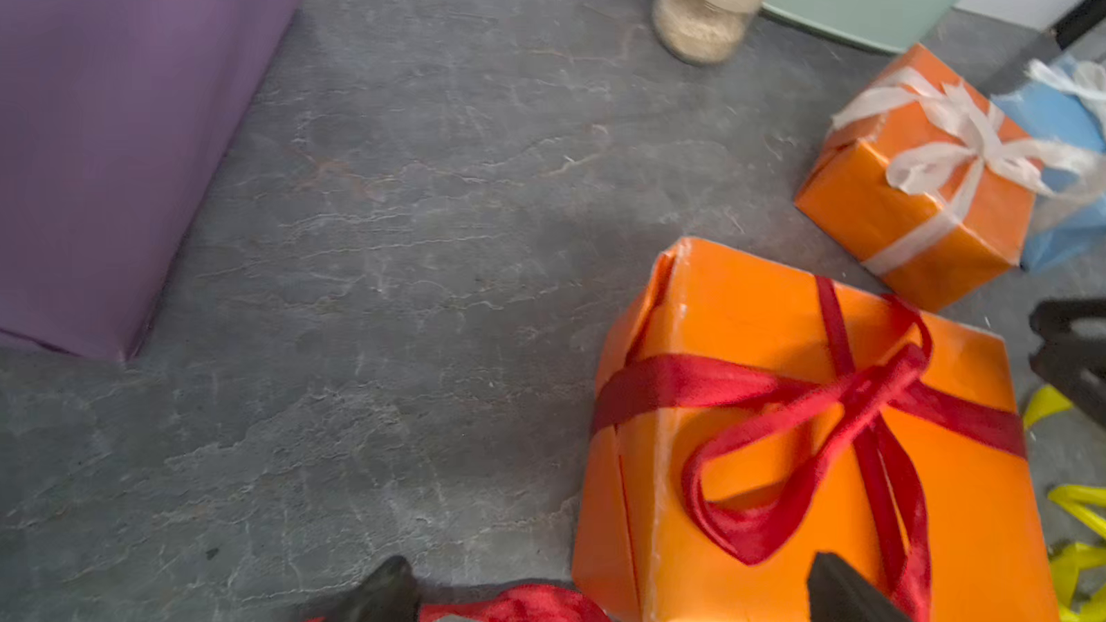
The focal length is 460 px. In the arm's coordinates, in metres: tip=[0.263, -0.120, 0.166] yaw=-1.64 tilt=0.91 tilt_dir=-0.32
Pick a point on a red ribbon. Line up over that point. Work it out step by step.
Red ribbon: at (524, 609)
Where the gripper would land: (514, 543)
Error right in the image ~ 0.007 m
Error up in the image ~ -0.027 m
Image right, in the arm's axes = (cos(yaw), sin(yaw)) = (cos(-1.64), sin(-1.64)) = (-0.069, -0.998)
Image up, in the arm's axes = (-sin(yaw), cos(yaw)) = (0.998, -0.069)
Move = error right * image right + error up * image up = 0.007 * (-0.069, -0.998) + (-0.027) * (0.998, -0.069) = (-0.027, -0.005) m
Goal = tip + move = (0.263, -0.120) + (-0.027, -0.005) = (0.236, -0.125) m
Length of the move = sqrt((-0.027)**2 + (-0.005)**2) = 0.027 m
Already lined up (within 0.02 m)? 0.027 >= 0.02, so no
